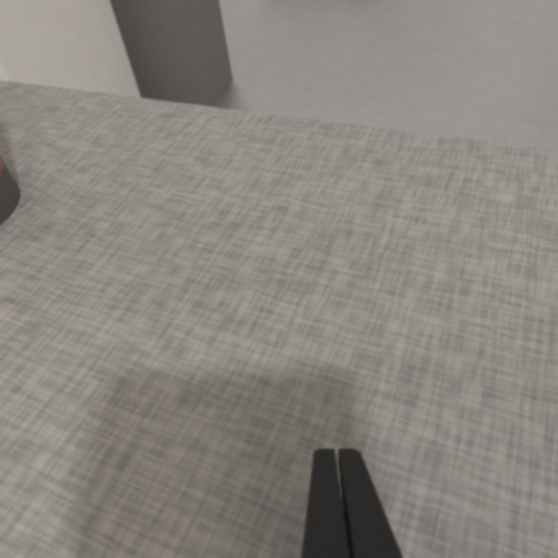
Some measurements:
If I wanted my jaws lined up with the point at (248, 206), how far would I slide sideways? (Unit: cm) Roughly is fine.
Left 3 cm
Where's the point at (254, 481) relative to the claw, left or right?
Left
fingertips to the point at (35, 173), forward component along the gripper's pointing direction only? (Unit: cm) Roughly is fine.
~14 cm
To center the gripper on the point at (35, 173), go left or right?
Left
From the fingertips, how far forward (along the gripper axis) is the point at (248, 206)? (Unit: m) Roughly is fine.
~0.10 m
